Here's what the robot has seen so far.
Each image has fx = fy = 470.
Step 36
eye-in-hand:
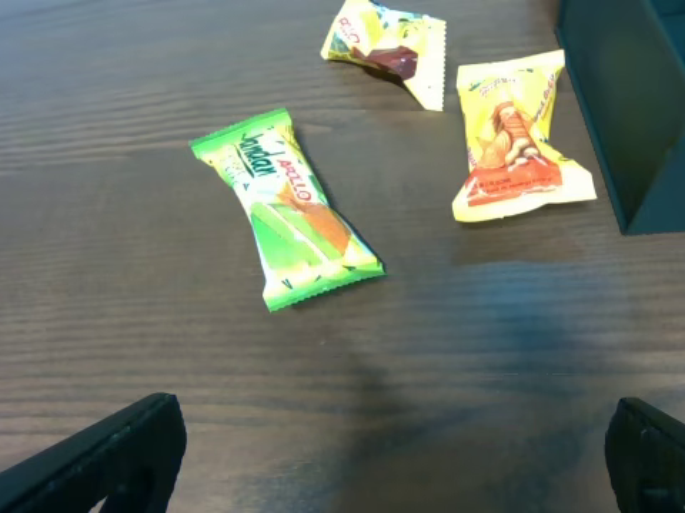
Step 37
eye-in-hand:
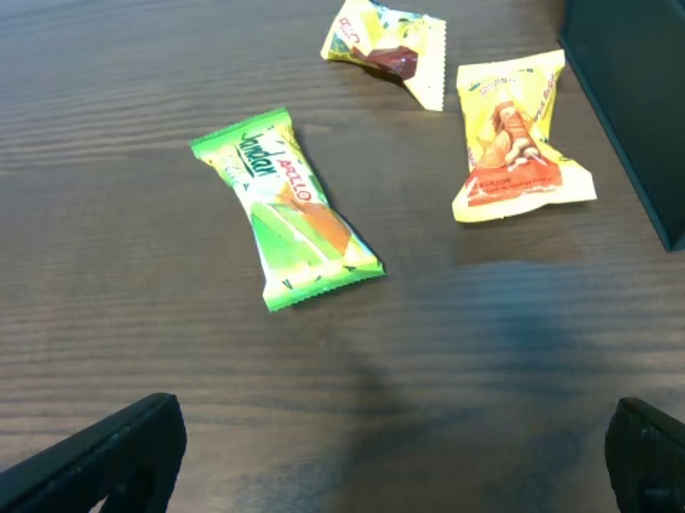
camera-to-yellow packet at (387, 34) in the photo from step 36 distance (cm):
29.0
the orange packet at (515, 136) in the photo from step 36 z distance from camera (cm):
21.7
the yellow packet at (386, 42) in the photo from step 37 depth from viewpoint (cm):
28.9
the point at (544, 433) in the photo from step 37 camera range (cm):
17.5
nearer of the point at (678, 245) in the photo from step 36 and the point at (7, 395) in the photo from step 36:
point at (678, 245) in the photo from step 36
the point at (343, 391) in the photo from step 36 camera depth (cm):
20.3
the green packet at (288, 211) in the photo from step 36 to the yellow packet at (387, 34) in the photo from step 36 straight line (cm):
14.5
